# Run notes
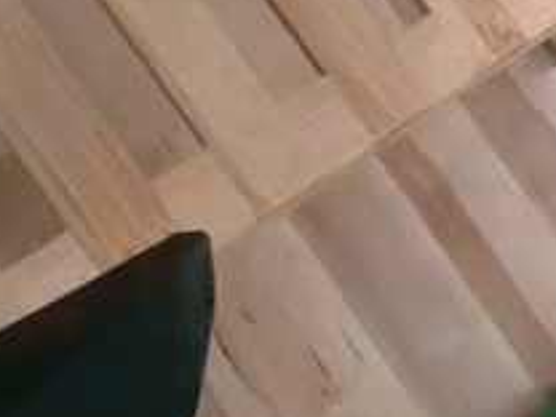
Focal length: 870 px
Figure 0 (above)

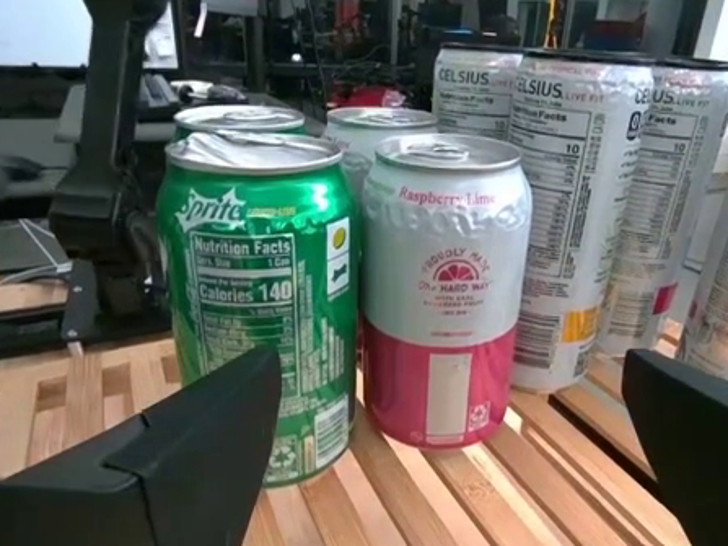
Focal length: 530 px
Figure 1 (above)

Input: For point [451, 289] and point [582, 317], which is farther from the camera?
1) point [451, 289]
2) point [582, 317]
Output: 2
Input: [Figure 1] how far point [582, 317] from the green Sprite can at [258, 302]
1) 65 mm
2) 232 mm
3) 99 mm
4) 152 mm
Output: 4
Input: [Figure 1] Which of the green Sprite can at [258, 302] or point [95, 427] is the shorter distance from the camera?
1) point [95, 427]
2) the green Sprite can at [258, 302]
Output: 2
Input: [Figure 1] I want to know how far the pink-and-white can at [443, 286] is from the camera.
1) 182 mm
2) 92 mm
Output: 1
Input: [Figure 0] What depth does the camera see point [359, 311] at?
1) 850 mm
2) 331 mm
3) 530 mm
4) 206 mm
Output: 2
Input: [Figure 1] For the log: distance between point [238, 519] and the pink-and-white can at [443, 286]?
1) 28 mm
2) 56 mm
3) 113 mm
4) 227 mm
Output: 3
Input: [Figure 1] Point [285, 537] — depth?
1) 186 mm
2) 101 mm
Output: 1
